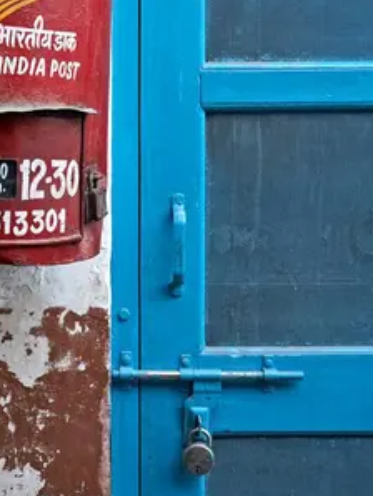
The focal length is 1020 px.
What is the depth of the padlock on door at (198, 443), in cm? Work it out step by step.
Edges: (198, 416), (198, 476)
Real size ≈ 13.5 cm
Size in pixels = 476 - 416 = 60 px
Depth = focal length · real size / size in pixels = 1020 · 13.5 / 60 = 229.5 cm
